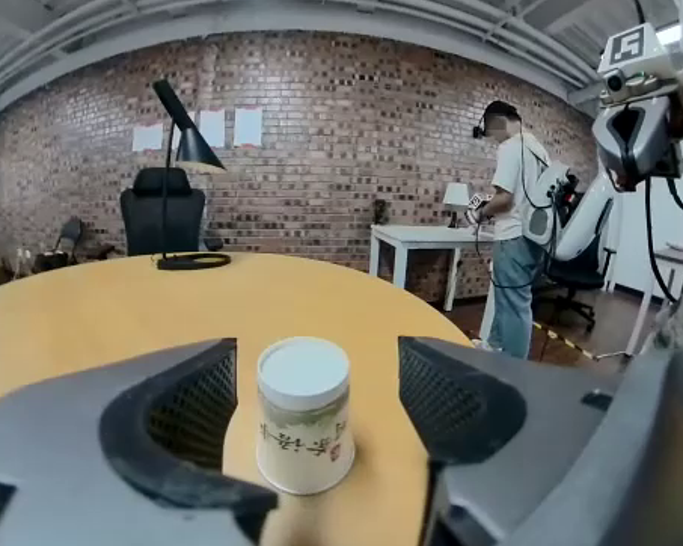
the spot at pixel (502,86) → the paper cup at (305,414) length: 2.871 meters.
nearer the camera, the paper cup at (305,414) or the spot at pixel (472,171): The paper cup at (305,414).
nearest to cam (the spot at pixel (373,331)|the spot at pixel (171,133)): The spot at pixel (373,331).
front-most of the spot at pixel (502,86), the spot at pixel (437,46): The spot at pixel (437,46).
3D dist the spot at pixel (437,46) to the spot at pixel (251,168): 1.966 meters.
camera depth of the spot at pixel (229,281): 0.479 meters.
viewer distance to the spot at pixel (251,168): 1.449 meters.
